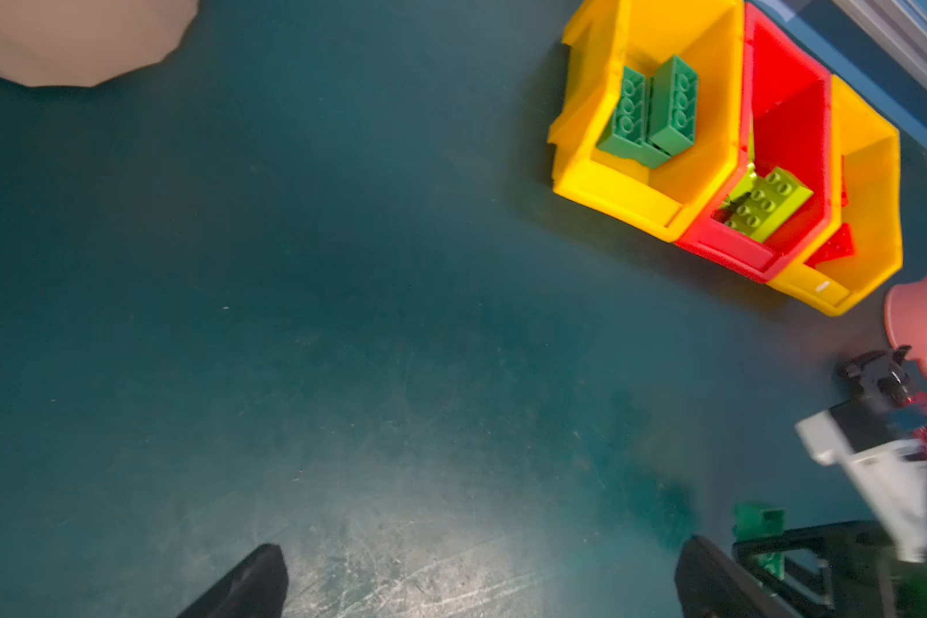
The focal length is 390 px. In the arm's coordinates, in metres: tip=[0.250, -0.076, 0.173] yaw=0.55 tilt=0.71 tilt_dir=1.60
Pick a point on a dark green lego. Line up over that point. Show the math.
Dark green lego: pixel (672, 121)
Spot straight below the gripper: (371, 443)
Error right in the image ≈ 0.216 m
Error up in the image ≈ 0.226 m
Image right, in the arm's axes = (cos(yaw), sin(yaw)) = (cos(0.55), sin(0.55)) = (0.853, 0.523)
Image up, in the arm's axes = (-sin(yaw), cos(yaw)) = (-0.523, 0.853)
Move = error right × image right + error up × image up = 0.216 × (0.853, 0.523) + 0.226 × (-0.523, 0.853) = (0.066, 0.306) m
Target = tip + move = (0.250, -0.076) + (0.066, 0.306) = (0.316, 0.230) m
Distance to move = √(0.066² + 0.306²) = 0.313 m
Lined up already (within 0.02 m)? 0.313 ≥ 0.02, so no
